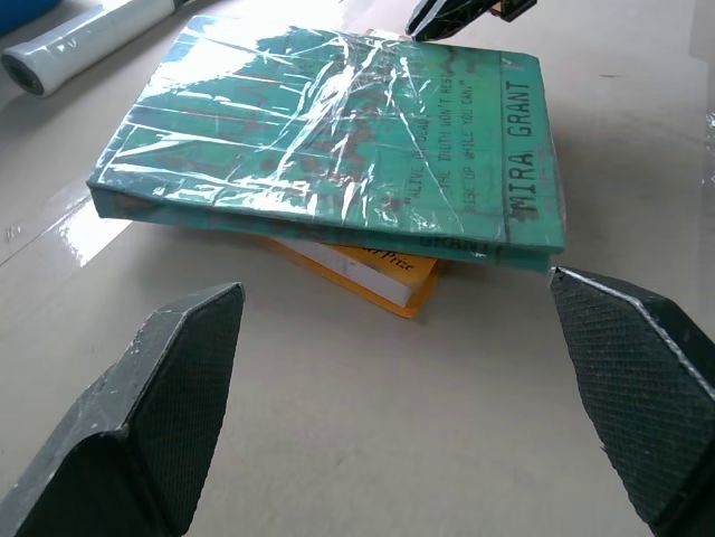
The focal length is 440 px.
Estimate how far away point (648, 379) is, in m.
0.07
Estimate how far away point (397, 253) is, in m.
0.20
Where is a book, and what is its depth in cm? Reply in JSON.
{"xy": [375, 142], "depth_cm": 21.0}
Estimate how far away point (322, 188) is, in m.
0.19
